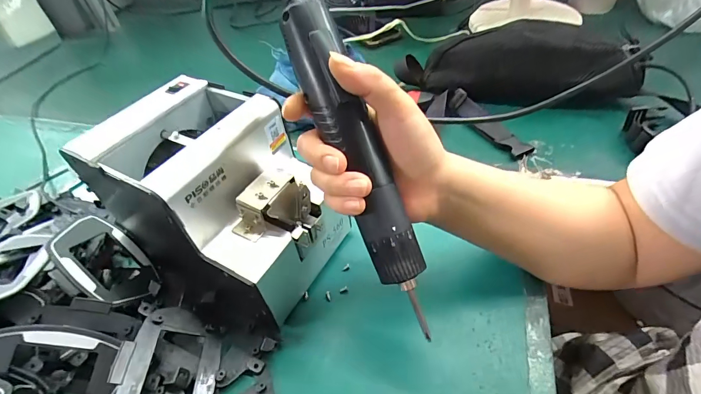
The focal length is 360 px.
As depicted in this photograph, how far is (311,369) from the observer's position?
0.926 feet

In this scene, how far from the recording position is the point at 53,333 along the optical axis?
10.18 inches

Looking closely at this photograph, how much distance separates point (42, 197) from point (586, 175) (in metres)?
0.636

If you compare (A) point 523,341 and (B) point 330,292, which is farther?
(B) point 330,292

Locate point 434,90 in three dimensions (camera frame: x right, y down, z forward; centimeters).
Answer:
(12.7, -16.1, 54.3)

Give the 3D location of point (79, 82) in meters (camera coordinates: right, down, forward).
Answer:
(-0.573, -0.243, 0.758)

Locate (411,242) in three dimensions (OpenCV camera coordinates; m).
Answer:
(0.040, 0.030, 0.233)

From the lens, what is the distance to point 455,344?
28.8 centimetres

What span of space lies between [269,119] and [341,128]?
93mm

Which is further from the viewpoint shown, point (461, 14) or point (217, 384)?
point (461, 14)

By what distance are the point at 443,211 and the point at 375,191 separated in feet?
0.206

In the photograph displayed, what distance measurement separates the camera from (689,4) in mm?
587

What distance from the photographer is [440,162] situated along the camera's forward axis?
24.2 cm

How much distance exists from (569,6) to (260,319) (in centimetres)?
78.2

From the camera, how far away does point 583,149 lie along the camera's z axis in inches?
17.21

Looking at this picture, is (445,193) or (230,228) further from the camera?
(230,228)

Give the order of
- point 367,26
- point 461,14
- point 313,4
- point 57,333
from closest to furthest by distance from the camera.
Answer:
point 313,4, point 57,333, point 461,14, point 367,26

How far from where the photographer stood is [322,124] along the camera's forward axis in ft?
0.778

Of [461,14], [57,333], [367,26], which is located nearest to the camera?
[57,333]

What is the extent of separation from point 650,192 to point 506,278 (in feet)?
0.419

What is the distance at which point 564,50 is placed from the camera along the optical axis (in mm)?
467

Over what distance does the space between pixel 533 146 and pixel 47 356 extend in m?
0.513

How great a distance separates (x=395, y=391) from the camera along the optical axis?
26.5cm
